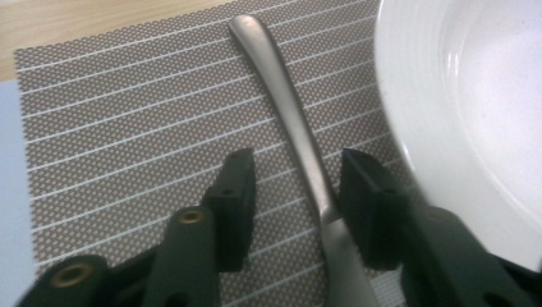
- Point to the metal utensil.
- <290, 122>
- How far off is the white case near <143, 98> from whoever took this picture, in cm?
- I'd need a view that shows the white case, and this one doesn't.
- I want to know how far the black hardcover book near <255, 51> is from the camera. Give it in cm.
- The camera can't see the black hardcover book from here.
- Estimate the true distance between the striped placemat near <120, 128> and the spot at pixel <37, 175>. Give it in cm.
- 3.6 centimeters
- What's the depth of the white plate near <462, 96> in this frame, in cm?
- 11.7 centimeters
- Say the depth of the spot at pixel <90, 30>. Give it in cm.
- 13.6 centimeters
